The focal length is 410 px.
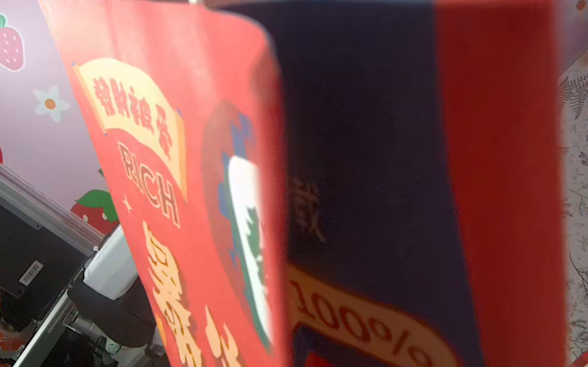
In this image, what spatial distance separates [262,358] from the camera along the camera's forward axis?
0.326 feet

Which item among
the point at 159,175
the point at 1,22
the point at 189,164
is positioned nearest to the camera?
the point at 189,164

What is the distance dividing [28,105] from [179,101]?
802 millimetres

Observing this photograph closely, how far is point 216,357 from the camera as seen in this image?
13.3 cm

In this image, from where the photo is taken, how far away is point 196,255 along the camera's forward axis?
119 millimetres

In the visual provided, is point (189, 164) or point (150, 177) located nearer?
point (189, 164)

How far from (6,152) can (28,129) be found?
63mm

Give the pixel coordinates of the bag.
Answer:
[377,132]

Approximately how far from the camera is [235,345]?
0.113 m

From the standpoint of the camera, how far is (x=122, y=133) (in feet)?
0.457

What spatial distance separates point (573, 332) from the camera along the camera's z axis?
489 mm

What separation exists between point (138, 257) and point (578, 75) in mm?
821

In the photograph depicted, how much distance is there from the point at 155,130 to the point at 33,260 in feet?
3.239

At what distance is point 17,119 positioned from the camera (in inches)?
29.32

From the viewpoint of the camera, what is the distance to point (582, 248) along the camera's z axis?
537 mm

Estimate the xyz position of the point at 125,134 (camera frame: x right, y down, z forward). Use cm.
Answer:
(-5.7, -1.6, 13.6)

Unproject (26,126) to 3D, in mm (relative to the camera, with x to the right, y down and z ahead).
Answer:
(-500, -100, 751)

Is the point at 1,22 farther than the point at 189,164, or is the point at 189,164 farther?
the point at 1,22
